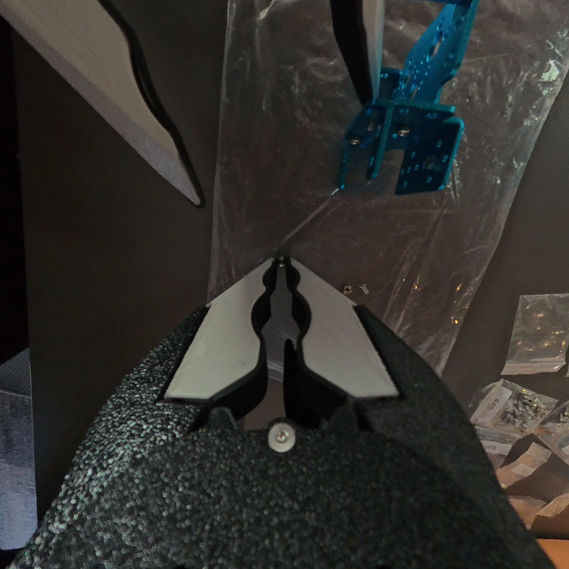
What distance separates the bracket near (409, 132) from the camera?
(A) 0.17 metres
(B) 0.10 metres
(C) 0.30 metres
(B)
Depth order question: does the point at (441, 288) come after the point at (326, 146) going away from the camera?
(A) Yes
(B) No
(A)
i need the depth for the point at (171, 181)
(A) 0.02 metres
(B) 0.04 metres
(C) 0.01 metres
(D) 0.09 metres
(D)
